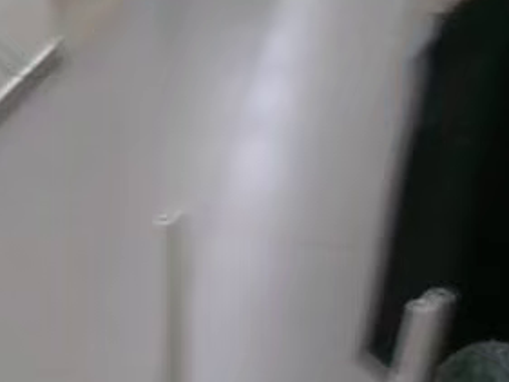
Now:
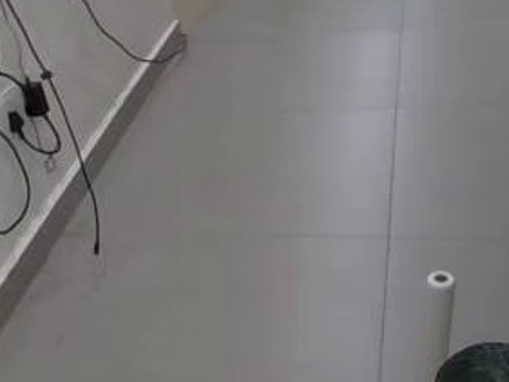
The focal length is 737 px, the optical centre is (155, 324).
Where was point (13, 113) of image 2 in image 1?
out of view
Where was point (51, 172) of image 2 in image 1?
out of view
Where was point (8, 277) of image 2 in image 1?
out of view
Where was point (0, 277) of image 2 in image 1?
out of view
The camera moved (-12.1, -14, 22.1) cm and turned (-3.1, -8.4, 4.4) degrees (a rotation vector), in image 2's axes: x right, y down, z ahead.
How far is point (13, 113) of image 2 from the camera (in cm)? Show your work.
Same point in image 1: out of view, so can't triangulate
Depth by eye ~ 133.1 cm
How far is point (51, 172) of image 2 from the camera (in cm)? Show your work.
Same point in image 1: out of view, so can't triangulate
Depth by eye ~ 149.7 cm
